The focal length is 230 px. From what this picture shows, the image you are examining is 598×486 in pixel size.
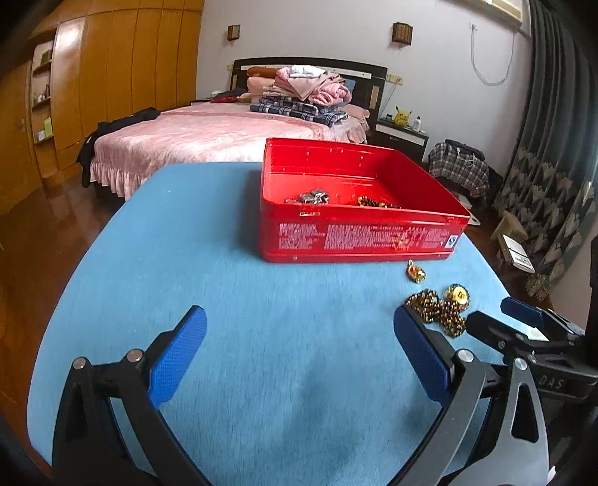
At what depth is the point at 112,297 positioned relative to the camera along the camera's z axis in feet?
0.538

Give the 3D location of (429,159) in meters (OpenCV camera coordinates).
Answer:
(1.220, -0.816, 1.820)

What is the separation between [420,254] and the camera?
0.244m

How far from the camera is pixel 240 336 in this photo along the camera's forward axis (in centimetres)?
16.2

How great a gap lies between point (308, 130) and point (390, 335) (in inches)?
43.26

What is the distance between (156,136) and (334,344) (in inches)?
41.02

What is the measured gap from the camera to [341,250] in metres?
0.224

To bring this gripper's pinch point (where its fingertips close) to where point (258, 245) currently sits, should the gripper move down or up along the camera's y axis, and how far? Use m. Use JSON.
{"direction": "up", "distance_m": 0.035}

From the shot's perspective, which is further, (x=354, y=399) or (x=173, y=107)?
(x=173, y=107)

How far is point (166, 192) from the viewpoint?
1.053 feet

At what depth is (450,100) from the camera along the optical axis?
60.72 inches

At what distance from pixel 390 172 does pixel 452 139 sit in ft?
6.971

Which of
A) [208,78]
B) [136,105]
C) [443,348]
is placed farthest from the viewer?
[208,78]

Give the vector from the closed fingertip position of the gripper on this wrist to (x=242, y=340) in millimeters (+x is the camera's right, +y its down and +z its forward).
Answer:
(-44, 37, 29)

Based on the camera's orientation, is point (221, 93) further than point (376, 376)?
Yes

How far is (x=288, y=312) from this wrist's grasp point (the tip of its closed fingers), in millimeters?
59

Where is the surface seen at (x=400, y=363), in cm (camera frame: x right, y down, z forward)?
(7.9, 9.3, 15.3)

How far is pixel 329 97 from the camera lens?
114.5 cm

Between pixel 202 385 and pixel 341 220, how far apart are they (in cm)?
17.5

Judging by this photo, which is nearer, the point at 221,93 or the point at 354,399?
the point at 354,399

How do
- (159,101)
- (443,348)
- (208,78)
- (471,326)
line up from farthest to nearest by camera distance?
(208,78) > (159,101) > (471,326) > (443,348)

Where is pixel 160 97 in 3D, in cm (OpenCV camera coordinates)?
(-197.4, -208.7, 227.9)

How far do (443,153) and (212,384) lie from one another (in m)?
2.238

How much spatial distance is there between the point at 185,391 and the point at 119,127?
1.793 meters

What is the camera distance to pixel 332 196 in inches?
13.63

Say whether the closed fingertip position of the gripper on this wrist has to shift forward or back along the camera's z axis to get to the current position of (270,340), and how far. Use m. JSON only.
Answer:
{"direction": "forward", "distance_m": 0.032}

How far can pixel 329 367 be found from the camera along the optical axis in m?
0.150
